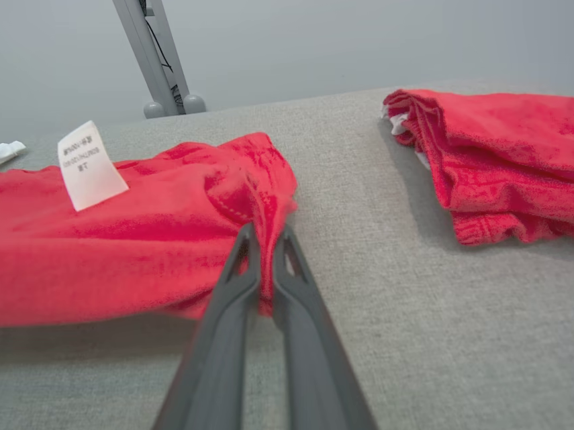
Question: Tell me the distance between the spot at pixel (231, 33) and the garment at (41, 259). Give it in m. Answer in a sentence.
Answer: The garment at (41, 259) lies at a distance from the spot at pixel (231, 33) of about 0.533 metres.

Question: Tell me the distance between the camera and the garment at (41, 259). Give it in m. Answer in a sentence.
Answer: The camera is separated from the garment at (41, 259) by 0.120 metres.

Question: What distance is the spot at pixel (507, 221) from the camera at (m)? Answer in a sentence.
Answer: From the look of it, the spot at pixel (507, 221) is 0.171 metres from the camera.

Question: What depth would a depth sensor at the camera report for the spot at pixel (455, 5) (m)? Answer in a sentence.
Answer: The spot at pixel (455, 5) lies at roughly 0.545 metres from the camera.

Question: Distance, the spot at pixel (507, 221) to the spot at pixel (367, 71) (m)? Answer in a sentence.
Answer: The straight-line distance between the spot at pixel (507, 221) and the spot at pixel (367, 71) is 0.517 metres.

Question: how far past the spot at pixel (554, 337) is the spot at pixel (367, 71), depth-wise
Give it in m. Answer in a sentence.
Answer: In this image, the spot at pixel (367, 71) is behind the spot at pixel (554, 337) by roughly 0.456 metres.

Question: Depth reading at the spot at pixel (364, 13) (m)? Answer in a sentence.
Answer: From the viewpoint of this photo, the spot at pixel (364, 13) is 0.542 metres away.

Question: What is the depth value of the spot at pixel (231, 33) (m)? Answer in a sentence.
Answer: The depth of the spot at pixel (231, 33) is 0.545 metres.

